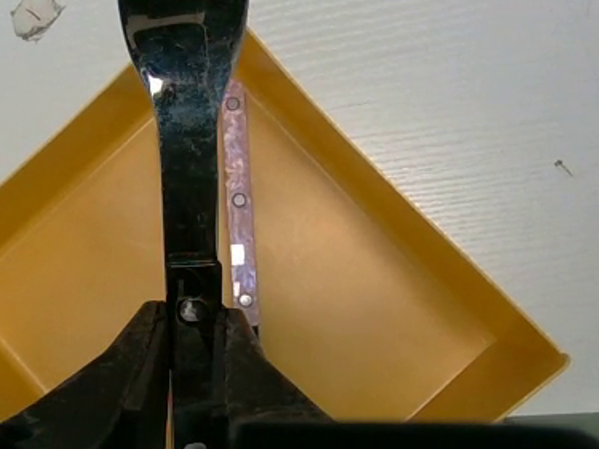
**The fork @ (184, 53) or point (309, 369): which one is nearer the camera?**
the fork @ (184, 53)

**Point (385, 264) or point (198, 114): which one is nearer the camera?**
point (198, 114)

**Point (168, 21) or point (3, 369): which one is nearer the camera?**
point (168, 21)

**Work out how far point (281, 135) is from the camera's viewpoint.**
30.2 centimeters or so.

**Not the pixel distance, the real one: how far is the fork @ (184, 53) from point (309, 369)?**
approx 20.2 centimeters

